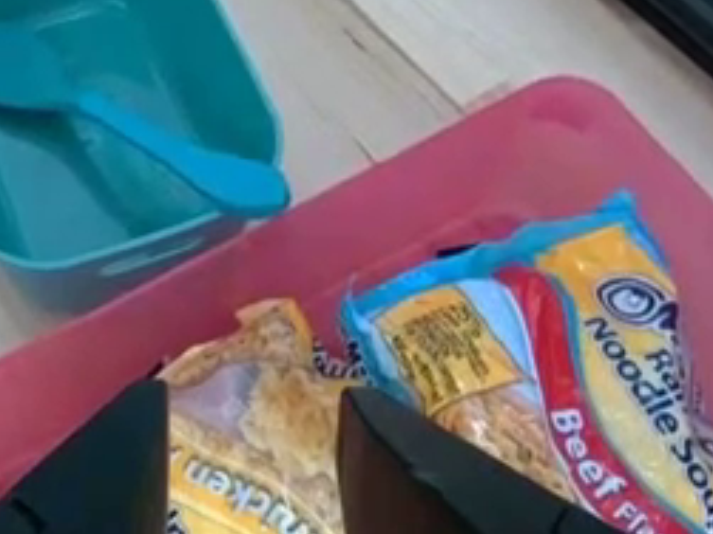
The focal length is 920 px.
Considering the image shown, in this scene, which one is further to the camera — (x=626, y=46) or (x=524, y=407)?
(x=626, y=46)

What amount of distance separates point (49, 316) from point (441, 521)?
267mm

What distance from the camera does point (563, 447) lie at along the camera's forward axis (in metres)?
0.271

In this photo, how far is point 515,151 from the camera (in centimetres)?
33.0

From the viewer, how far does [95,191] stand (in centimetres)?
33.9

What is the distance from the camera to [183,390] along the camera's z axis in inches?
10.96

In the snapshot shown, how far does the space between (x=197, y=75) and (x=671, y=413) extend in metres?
0.195

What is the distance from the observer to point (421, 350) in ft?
0.920

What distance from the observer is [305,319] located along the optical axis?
0.297m

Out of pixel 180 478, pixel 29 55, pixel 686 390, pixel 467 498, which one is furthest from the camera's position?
pixel 29 55

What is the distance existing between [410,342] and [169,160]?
0.311 feet

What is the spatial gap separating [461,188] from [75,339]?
14.1 centimetres

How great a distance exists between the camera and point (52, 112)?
34.9cm

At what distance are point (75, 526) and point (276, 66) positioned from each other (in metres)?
0.332

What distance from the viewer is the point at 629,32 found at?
0.420m

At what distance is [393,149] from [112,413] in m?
0.290

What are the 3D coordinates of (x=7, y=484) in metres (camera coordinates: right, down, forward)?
(-0.114, 0.072, 0.288)

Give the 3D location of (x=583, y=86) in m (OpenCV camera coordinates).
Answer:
(0.071, -0.058, 0.317)

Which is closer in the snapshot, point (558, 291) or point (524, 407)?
point (524, 407)

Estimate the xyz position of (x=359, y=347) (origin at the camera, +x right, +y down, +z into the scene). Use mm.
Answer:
(0, 25, 289)

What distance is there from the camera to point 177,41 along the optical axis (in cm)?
35.1

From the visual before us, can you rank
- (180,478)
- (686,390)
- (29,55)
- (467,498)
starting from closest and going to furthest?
(467,498) → (180,478) → (686,390) → (29,55)

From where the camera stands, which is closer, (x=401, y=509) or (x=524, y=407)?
(x=401, y=509)
